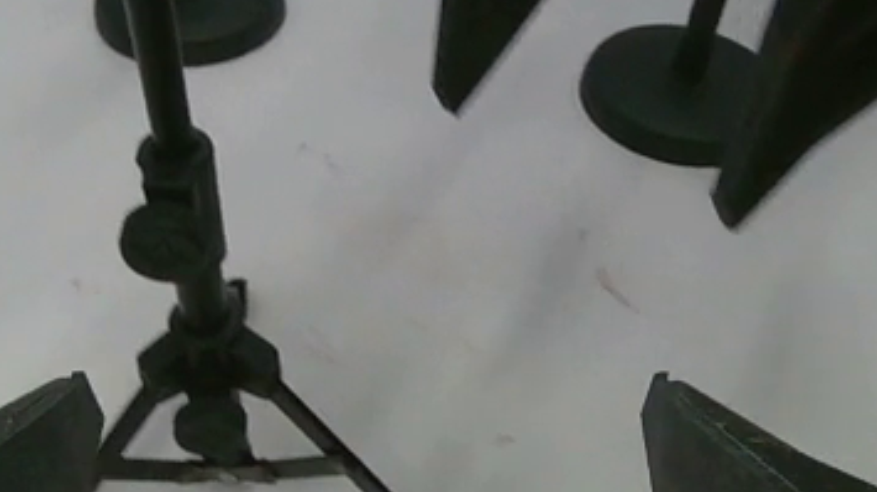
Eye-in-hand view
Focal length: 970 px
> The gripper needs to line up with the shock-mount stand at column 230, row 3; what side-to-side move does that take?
Left 3.7 inches.
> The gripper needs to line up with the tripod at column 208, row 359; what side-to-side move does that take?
Left 2.1 inches.
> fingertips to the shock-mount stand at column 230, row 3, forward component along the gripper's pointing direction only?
15.5 inches.
